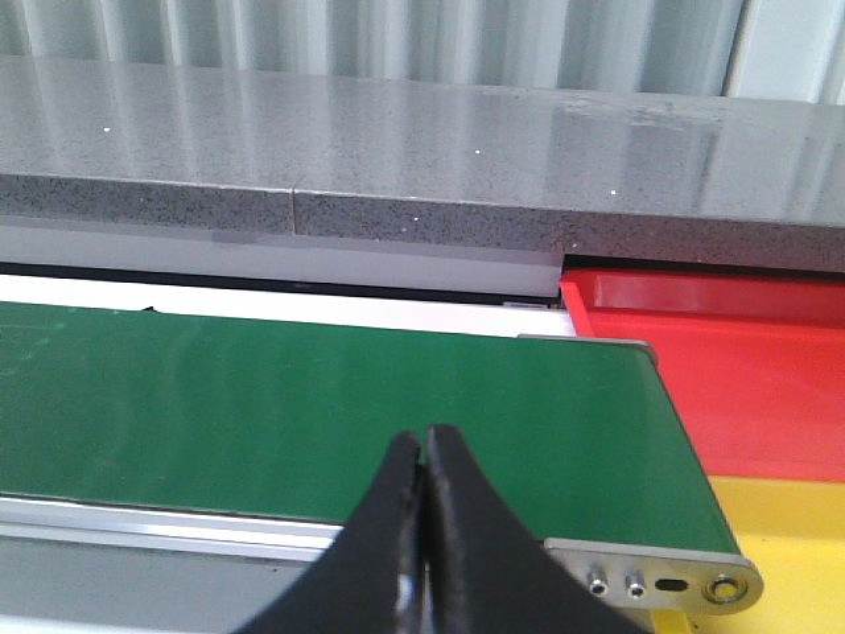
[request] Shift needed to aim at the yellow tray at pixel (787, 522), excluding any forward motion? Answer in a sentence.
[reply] Before approaching the yellow tray at pixel (787, 522), the arm must first move 18.4 centimetres right and 15.2 centimetres down.
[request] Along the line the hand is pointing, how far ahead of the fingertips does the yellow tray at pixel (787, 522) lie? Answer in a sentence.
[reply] In the pointing direction, the distance still to close between the jaws and the yellow tray at pixel (787, 522) is 17.8 centimetres.
